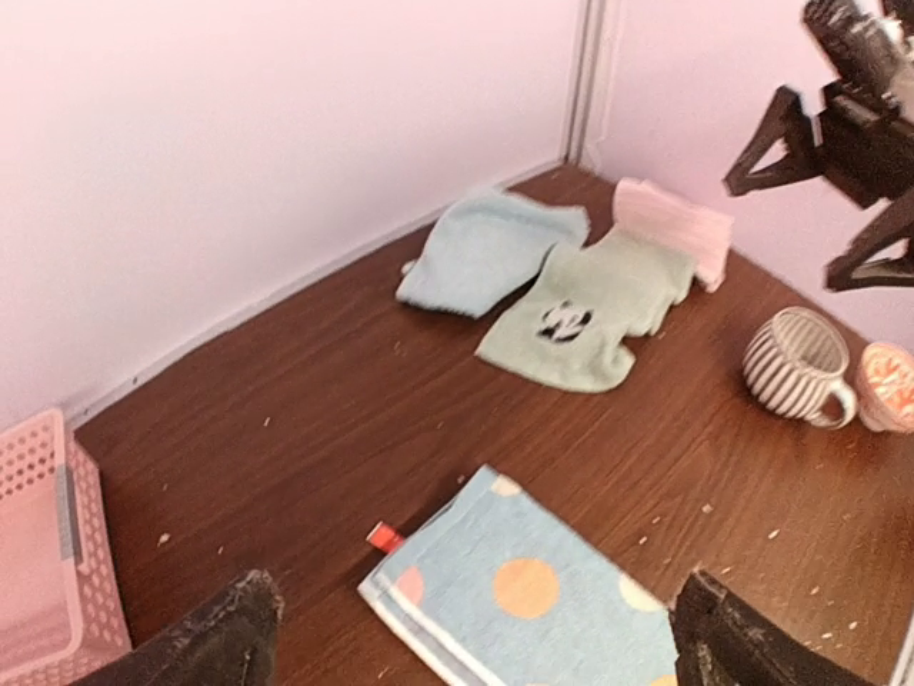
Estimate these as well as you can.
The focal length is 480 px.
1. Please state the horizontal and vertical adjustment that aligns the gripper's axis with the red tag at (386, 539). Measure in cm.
It's 6 centimeters to the left and 17 centimeters down in the gripper's frame.
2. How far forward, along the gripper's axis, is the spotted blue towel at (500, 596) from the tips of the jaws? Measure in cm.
Roughly 14 centimeters.
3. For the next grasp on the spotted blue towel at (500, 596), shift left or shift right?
That's right.
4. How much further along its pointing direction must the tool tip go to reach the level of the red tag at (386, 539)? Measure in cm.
Looks like 19 centimeters.
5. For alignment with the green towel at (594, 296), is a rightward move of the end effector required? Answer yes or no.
Yes.
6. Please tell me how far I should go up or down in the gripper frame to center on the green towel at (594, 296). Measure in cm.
Move 5 centimeters down.
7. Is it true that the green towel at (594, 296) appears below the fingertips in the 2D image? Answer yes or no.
No.
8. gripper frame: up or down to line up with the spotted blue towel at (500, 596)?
Move down.
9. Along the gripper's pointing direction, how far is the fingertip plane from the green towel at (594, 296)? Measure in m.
0.40 meters forward.
